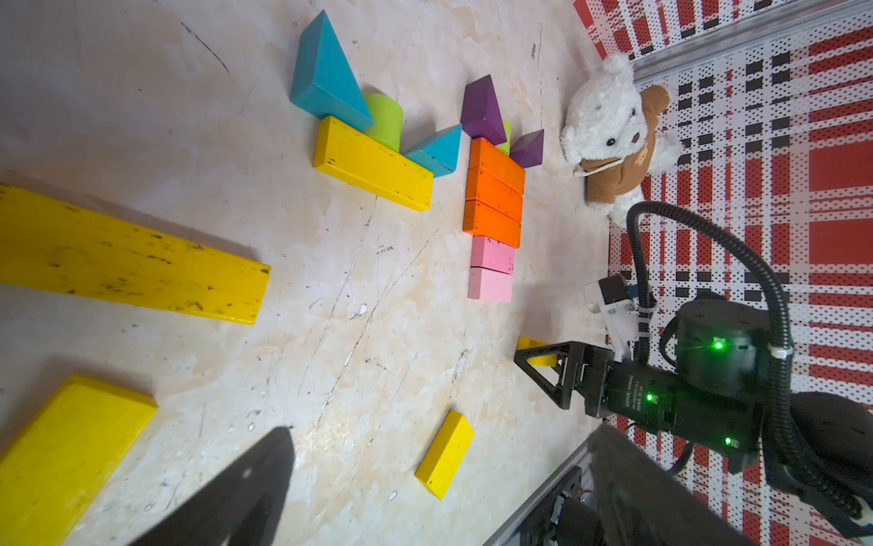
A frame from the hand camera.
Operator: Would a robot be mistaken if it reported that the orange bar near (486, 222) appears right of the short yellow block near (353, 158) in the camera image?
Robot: No
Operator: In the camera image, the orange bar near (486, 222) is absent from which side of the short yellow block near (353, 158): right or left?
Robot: Left
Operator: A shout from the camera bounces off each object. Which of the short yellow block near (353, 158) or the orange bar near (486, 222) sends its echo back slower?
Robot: The orange bar
